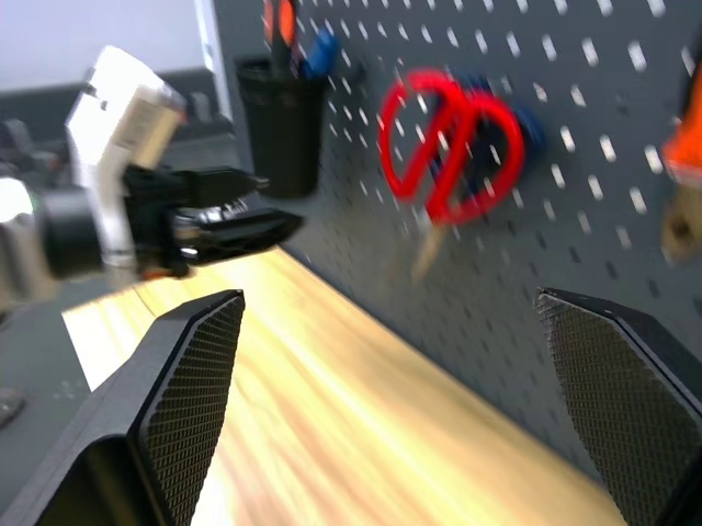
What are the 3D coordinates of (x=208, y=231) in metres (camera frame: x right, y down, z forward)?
(-0.079, -0.018, 0.251)

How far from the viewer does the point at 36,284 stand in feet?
0.669

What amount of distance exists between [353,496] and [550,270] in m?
0.223

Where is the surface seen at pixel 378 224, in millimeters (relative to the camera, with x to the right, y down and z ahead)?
(32, -37, 413)

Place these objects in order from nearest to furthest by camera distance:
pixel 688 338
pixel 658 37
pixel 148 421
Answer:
1. pixel 148 421
2. pixel 658 37
3. pixel 688 338

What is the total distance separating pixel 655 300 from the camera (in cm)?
22.9

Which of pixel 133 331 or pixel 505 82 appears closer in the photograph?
pixel 505 82

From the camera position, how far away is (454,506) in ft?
1.050

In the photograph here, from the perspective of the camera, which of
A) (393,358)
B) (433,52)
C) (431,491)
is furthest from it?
(393,358)

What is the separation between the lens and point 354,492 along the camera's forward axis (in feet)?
1.093

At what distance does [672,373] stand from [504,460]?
0.323 m

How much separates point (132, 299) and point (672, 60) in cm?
55.8

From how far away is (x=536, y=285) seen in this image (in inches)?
11.20

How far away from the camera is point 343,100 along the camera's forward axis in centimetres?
37.7

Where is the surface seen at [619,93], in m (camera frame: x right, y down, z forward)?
(0.132, -0.082, 0.206)

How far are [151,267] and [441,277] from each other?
0.750ft

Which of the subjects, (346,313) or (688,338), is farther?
(346,313)

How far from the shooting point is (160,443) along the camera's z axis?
0.063 m

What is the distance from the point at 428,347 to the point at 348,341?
3.46 inches

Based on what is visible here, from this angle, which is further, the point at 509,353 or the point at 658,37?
the point at 509,353

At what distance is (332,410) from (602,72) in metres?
0.326

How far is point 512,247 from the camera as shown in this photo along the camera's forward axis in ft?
0.942

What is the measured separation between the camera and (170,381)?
0.217 ft
